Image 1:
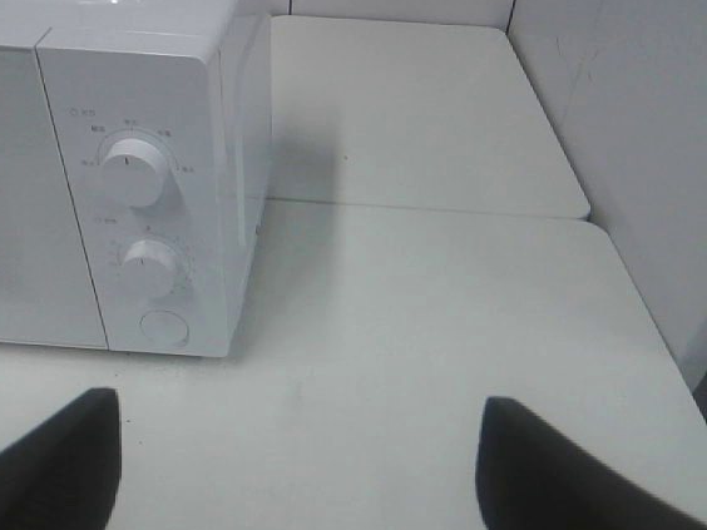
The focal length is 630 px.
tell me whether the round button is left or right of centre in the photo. Left.
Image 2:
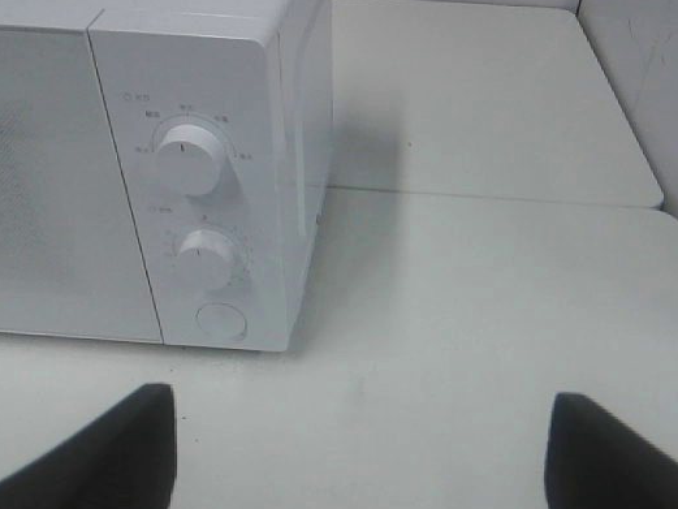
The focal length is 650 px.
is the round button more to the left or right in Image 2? Left.
